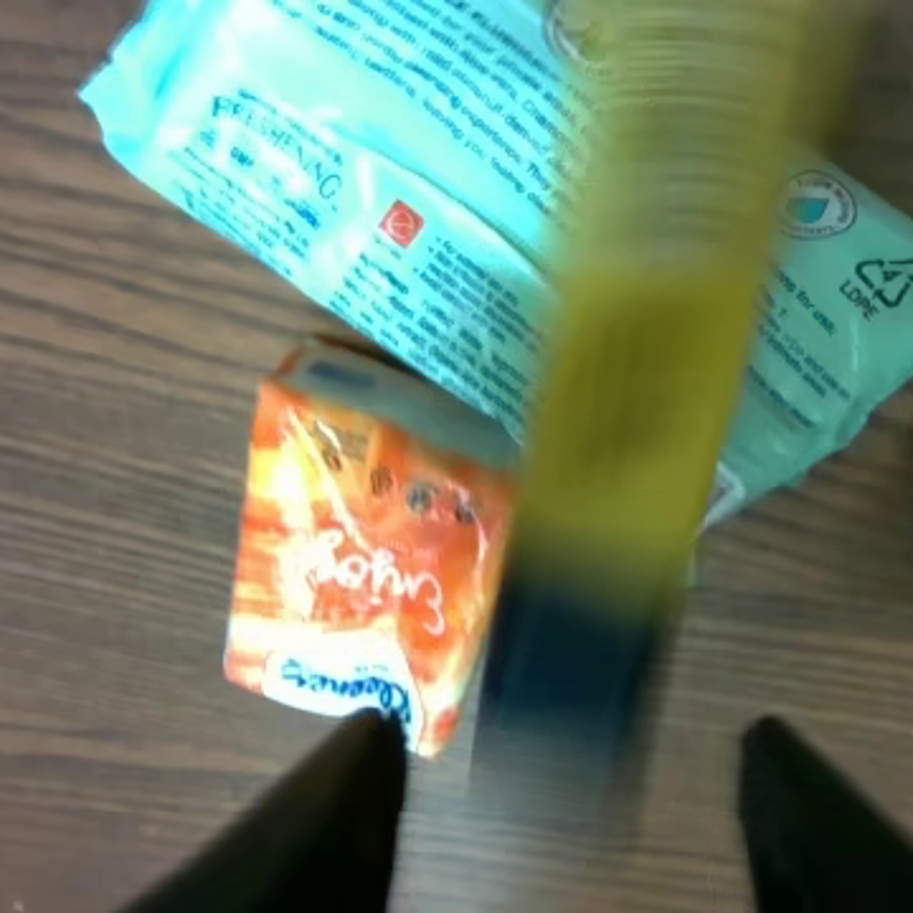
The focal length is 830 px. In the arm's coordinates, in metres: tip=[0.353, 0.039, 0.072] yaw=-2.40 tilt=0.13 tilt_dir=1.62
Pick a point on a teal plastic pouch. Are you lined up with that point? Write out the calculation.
Teal plastic pouch: at (409, 229)
Where the gripper would land: (614, 432)
Gap right in the picture ≈ -0.030 m
Gap up in the picture ≈ 0.046 m
Picture right, in the arm's axes = (cos(yaw), sin(yaw)) = (cos(-2.40), sin(-2.40)) = (-0.737, -0.675)
Picture up, in the arm's axes = (-sin(yaw), cos(yaw)) = (0.675, -0.737)
Move = gap right * picture right + gap up * picture up = -0.030 * (-0.737, -0.675) + 0.046 * (0.675, -0.737) = (0.053, -0.014) m
Goal = tip + move = (0.353, 0.039) + (0.053, -0.014) = (0.406, 0.025) m
Distance to move = sqrt(0.053^2 + (-0.014)^2) = 0.055 m
Lined up (within 0.02 m)? 0.055 >= 0.02, so no
